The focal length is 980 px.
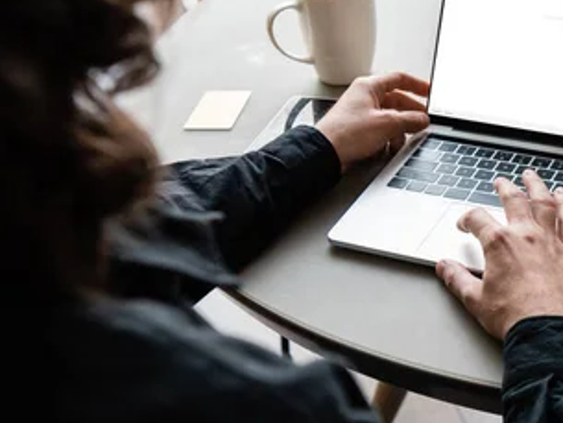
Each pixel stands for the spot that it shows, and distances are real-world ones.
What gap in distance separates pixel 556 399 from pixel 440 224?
9.5 inches

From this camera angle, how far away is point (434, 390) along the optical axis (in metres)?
0.79

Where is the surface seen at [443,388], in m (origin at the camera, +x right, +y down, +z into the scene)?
(0.13, 0.14, 0.78)

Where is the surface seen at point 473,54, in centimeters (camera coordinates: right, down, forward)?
(20, -17, 102)

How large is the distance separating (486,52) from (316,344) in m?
0.38

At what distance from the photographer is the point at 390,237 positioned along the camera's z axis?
2.97ft

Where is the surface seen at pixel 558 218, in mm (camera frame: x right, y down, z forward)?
(246, 7, 856)

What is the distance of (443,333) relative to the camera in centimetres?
81

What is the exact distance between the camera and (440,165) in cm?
99

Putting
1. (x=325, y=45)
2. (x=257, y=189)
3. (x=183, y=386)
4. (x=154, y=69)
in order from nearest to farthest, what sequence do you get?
(x=183, y=386)
(x=154, y=69)
(x=257, y=189)
(x=325, y=45)

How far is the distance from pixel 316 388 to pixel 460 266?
34cm

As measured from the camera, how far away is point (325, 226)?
95 centimetres

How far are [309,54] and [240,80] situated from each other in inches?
3.5

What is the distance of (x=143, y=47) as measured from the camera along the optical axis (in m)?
0.53

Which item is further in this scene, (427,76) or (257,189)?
(427,76)

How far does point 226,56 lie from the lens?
126cm

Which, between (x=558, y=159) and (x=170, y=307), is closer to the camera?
(x=170, y=307)

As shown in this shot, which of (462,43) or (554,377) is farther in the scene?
(462,43)

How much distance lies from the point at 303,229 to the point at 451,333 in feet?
0.68

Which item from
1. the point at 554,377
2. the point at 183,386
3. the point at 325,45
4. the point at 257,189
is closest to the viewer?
the point at 183,386

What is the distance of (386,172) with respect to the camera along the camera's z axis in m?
0.99

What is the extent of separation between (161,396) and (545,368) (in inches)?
14.4

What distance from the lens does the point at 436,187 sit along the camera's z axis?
0.96 m
